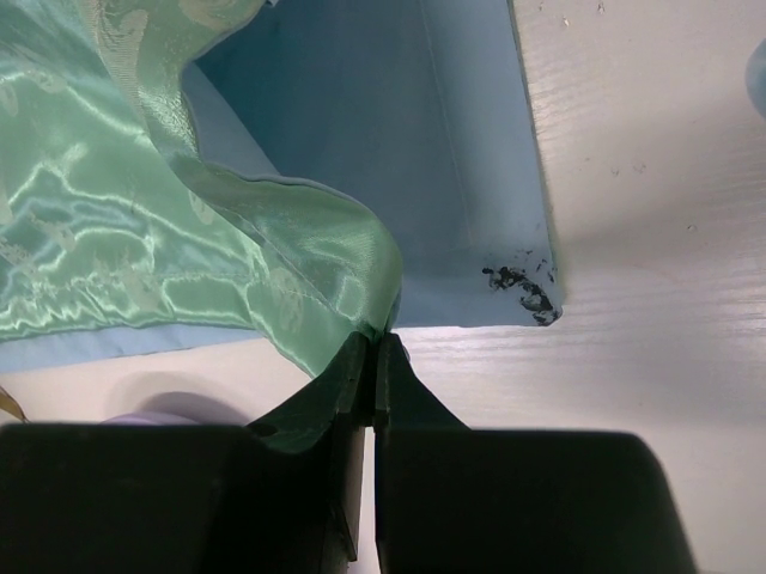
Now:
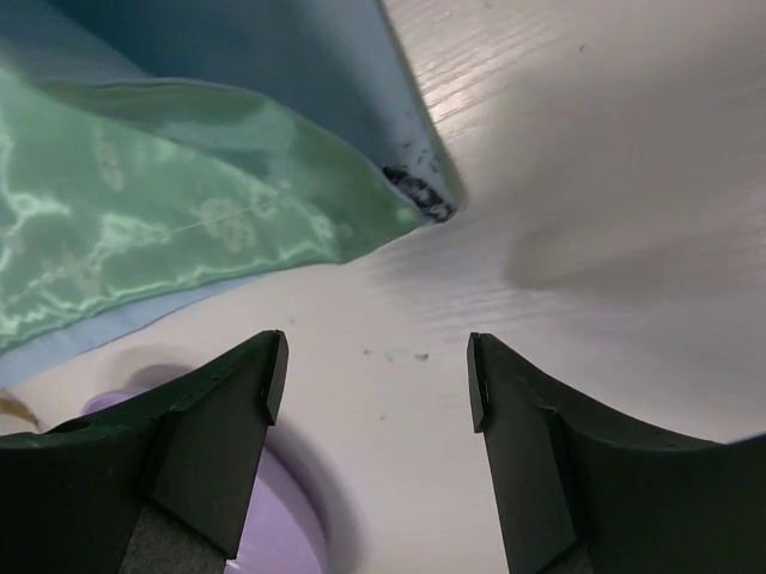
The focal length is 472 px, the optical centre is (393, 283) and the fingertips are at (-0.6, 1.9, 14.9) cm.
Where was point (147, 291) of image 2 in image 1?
[212, 317]
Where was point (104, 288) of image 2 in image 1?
[162, 304]
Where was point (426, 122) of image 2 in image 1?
[552, 237]
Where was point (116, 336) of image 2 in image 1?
[153, 350]
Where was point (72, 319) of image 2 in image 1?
[107, 324]
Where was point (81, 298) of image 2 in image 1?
[130, 307]
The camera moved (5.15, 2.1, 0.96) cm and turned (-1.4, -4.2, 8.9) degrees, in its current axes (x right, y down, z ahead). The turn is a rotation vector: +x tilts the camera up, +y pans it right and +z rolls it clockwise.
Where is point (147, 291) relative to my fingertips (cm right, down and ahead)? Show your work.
Same point in image 1: (212, 317)
Lens distortion: small
Corrected for the turn = (212, 317) rotated by (1.4, 4.2, -8.9) degrees = (257, 329)
Parallax in x = 257 - 147 = 110 px
Pixels from centre = 257 - 393 = -136 px
Depth = (focal length × move right - pixels from centre × move ahead) / parallax = (472 × 5.15 - (-136) × 0.96) / 110 = (2430.8 - (-130.56)) / 110 = 2561.36 / 110 = 23.3 cm
Right of the camera ≈ -12.3 cm
Down from the camera ≈ 0.4 cm
Offset = (right, down, depth) - fingertips = (-12.3, 0.4, 23.3) - (-0.6, 1.9, 14.9) = (-11.7, -1.5, 8.4) cm
Between the fingers? no
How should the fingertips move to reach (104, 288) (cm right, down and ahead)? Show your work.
Same point in image 1: (162, 304)
Lens distortion: small
Corrected for the turn = (162, 304) rotated by (1.4, 4.2, -8.9) degrees = (209, 324)
Parallax in x = 209 - 104 = 105 px
Pixels from centre = 209 - 393 = -184 px
Depth = (focal length × move right - pixels from centre × move ahead) / parallax = (472 × 5.15 - (-184) × 0.96) / 105 = (2430.8 - (-176.64)) / 105 = 2607.44 / 105 = 24.8 cm
Right of the camera ≈ -15.4 cm
Down from the camera ≈ 0.3 cm
Offset = (right, down, depth) - fingertips = (-15.4, 0.3, 24.8) - (-0.6, 1.9, 14.9) = (-14.8, -1.6, 9.9) cm
Between the fingers? no
